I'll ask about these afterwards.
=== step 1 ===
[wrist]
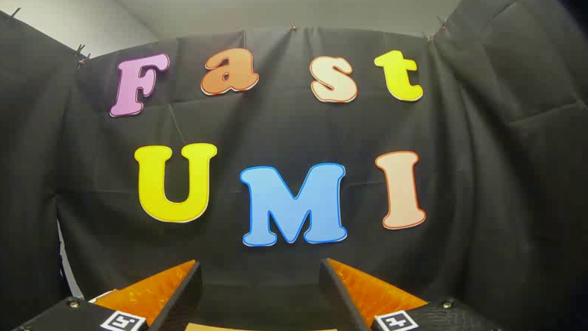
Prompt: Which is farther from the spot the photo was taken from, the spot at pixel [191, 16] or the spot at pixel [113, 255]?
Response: The spot at pixel [191, 16].

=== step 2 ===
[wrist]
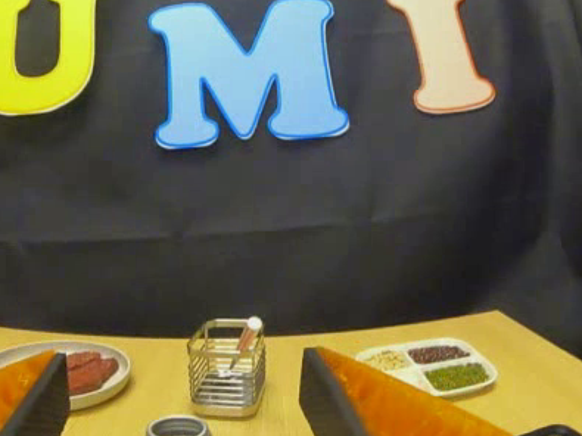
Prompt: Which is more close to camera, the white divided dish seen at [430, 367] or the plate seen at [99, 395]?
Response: The plate.

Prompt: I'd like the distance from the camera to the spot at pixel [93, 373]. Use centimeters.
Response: 46.8 centimeters.

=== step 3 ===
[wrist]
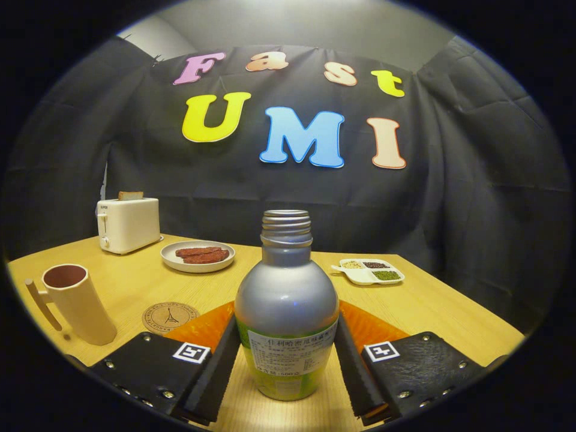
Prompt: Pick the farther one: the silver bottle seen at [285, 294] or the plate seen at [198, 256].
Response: The plate.

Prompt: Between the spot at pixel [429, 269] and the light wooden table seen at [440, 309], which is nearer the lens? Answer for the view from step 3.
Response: The light wooden table seen at [440, 309].

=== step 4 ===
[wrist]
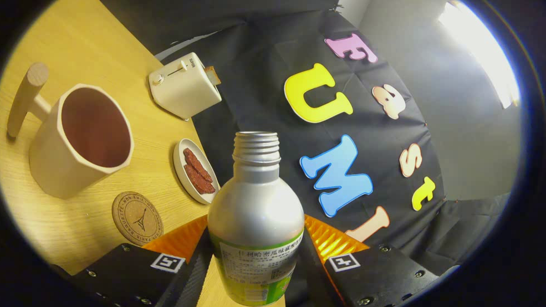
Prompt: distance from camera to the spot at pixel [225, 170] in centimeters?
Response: 70.6 centimeters.

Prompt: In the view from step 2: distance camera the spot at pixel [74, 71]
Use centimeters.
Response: 75.6 centimeters.

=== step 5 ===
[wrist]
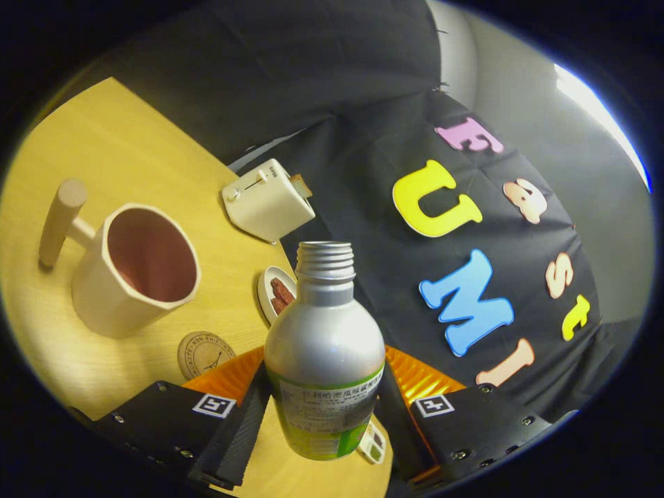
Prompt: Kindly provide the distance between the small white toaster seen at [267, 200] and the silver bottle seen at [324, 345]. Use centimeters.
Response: 40.4 centimeters.

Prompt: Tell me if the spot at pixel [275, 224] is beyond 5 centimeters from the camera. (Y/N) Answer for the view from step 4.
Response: Y.

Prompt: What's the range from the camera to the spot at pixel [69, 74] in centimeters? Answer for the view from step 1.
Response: 80.2 centimeters.

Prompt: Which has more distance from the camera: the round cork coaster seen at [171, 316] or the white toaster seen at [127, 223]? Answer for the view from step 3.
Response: The white toaster.

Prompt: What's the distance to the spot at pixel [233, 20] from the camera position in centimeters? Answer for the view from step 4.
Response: 75.6 centimeters.

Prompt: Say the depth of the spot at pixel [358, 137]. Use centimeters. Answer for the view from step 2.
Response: 80.3 centimeters.

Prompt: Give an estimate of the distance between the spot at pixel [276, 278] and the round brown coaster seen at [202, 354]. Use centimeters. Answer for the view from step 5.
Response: 27.6 centimeters.

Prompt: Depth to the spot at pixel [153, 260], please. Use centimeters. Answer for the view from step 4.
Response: 5.8 centimeters.

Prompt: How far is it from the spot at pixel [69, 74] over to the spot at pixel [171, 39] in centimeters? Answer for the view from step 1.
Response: 65.9 centimeters.

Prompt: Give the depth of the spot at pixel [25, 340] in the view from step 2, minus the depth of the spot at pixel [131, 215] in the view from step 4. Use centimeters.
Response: 44.6 centimeters.

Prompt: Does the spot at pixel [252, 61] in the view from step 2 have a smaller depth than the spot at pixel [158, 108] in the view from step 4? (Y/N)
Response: N.

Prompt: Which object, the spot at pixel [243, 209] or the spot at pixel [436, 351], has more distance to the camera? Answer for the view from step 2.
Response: The spot at pixel [243, 209].

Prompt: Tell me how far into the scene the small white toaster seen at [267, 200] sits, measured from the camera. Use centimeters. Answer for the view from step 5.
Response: 43.6 centimeters.

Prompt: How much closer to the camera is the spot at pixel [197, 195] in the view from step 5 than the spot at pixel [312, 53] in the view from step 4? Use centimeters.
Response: 41.8 centimeters.

